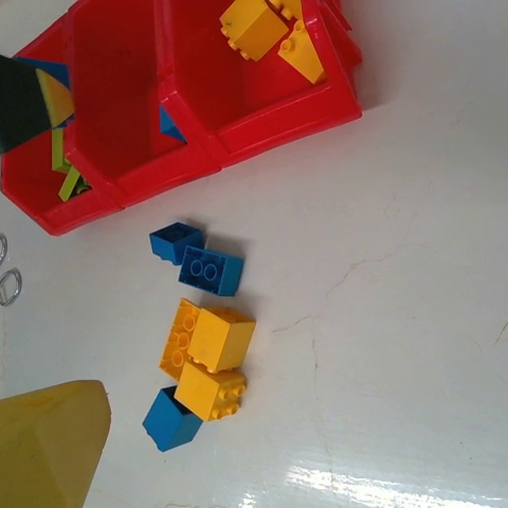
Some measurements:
in the photo, does the blue lego at (169, 423) have to go down or up to get to the blue brick at (212, 272)? Up
To avoid a collision with the blue lego at (169, 423), should the gripper sidestep left or right? Right
Must the gripper travel right to line up horizontally with the blue brick at (212, 272), which stays where it is? No
